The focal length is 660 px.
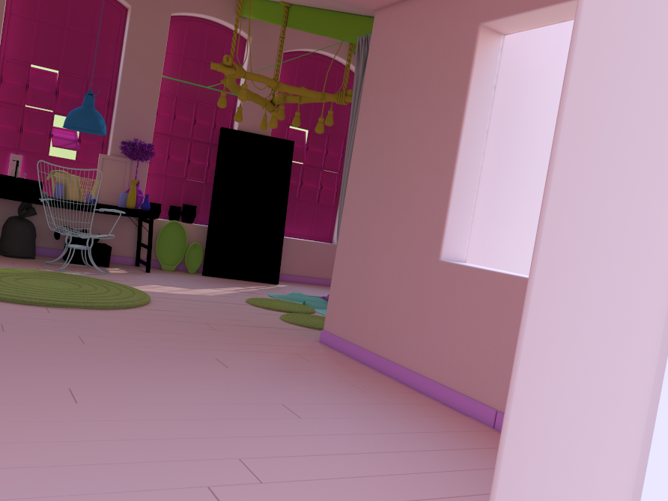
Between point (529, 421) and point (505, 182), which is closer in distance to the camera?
point (529, 421)

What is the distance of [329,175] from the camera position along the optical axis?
1112 centimetres

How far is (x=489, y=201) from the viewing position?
489 centimetres

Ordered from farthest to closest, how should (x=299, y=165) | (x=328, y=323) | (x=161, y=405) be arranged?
(x=299, y=165) > (x=328, y=323) > (x=161, y=405)

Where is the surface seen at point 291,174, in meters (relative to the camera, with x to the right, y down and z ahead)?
(-0.69, -1.22, 10.75)

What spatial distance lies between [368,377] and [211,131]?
6.22m

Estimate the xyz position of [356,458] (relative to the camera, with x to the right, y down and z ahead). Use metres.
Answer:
(0.10, 0.97, 3.09)

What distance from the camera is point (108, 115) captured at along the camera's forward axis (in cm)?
924

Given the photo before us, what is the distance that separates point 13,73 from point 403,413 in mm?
7290

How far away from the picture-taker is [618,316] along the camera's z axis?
0.86 m

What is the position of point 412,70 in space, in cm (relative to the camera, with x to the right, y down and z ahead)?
(61, -140, 518)

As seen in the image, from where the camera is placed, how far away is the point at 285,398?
391cm

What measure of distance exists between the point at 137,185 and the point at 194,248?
4.15 ft

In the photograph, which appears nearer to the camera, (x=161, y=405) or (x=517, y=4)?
(x=161, y=405)

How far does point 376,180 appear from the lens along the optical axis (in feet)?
17.8

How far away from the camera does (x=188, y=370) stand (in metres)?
4.18

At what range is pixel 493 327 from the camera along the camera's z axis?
4.11 metres

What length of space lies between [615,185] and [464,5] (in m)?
4.20

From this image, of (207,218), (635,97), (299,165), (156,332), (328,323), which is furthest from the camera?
(299,165)

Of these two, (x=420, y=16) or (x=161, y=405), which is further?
(x=420, y=16)

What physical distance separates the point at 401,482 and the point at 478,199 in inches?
98.7

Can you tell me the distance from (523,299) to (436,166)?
1.29 m

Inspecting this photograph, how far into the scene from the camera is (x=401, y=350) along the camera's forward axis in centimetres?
487
